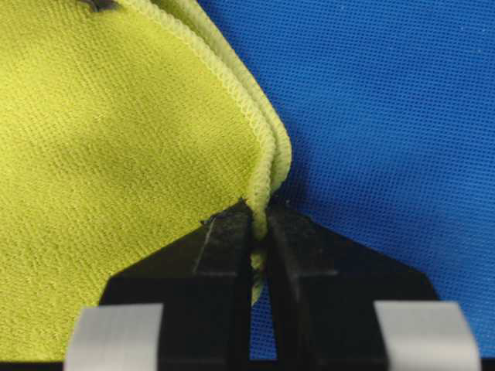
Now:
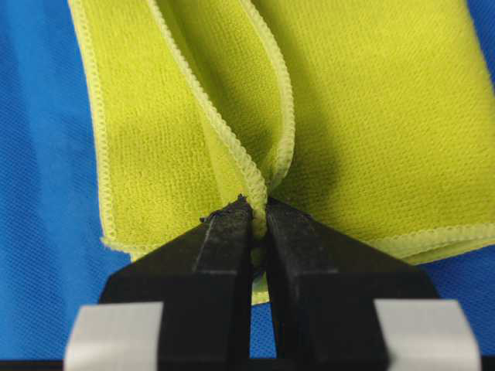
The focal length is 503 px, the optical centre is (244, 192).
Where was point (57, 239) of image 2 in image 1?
out of view
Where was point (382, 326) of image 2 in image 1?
on the gripper
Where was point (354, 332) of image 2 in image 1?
on the gripper
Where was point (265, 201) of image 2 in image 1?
moved
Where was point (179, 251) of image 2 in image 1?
on the gripper
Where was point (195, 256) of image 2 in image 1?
on the gripper
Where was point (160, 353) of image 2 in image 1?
on the gripper
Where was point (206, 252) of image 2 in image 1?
on the gripper
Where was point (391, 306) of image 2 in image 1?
on the gripper
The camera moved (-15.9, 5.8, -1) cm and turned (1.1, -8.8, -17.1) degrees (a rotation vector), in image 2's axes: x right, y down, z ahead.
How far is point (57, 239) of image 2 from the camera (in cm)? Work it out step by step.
Same point in image 1: out of view, so can't triangulate
Depth ≈ 21.0 cm
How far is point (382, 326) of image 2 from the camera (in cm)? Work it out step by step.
Same point in image 1: it moves with the camera, so can't triangulate
Depth ≈ 7.7 cm
